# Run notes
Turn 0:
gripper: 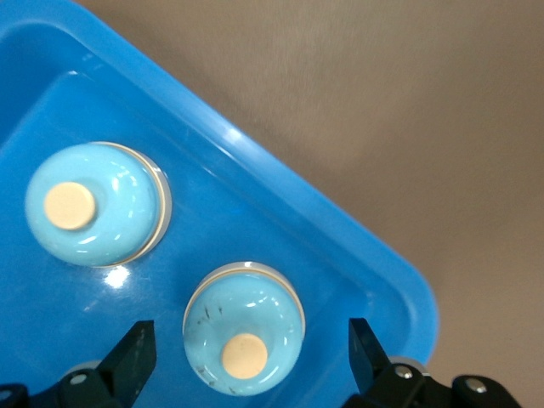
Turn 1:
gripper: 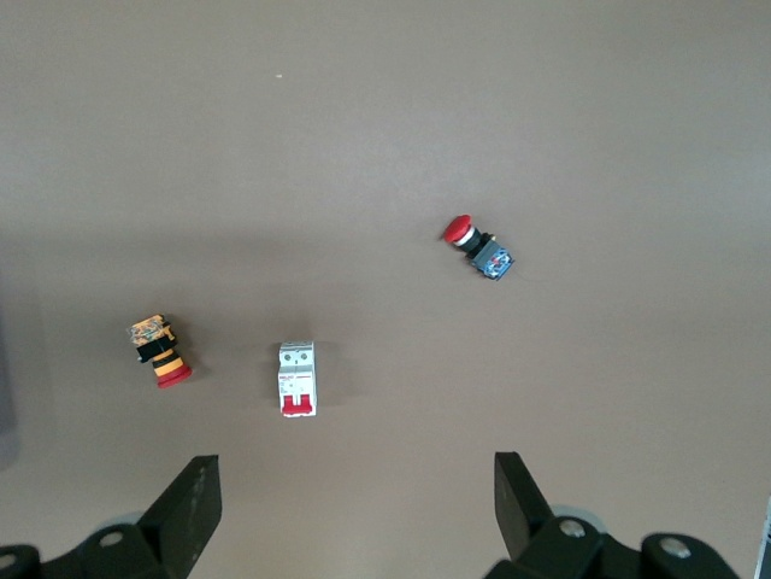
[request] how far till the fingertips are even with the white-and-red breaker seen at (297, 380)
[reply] 31.7 centimetres.
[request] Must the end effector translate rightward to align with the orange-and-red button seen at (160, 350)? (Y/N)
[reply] N.
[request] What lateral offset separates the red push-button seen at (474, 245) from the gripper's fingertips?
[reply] Right: 11.1 centimetres.
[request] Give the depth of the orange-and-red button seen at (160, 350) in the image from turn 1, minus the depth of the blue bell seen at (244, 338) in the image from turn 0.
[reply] 35.2 centimetres.
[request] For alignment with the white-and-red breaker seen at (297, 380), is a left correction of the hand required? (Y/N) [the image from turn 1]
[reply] Y.
